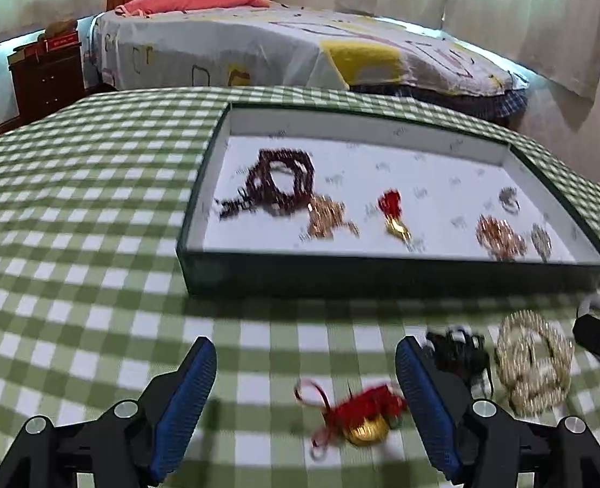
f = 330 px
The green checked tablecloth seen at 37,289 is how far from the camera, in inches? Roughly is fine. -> 6 in.
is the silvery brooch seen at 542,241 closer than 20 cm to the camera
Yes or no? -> no
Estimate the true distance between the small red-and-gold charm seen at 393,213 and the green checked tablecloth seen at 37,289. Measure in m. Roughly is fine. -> They're about 0.25 m apart.
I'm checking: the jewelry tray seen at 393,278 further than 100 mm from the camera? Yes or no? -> yes
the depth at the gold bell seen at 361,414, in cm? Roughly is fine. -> I'd say 12 cm.
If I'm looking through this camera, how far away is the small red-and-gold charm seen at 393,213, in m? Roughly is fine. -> About 0.24 m.
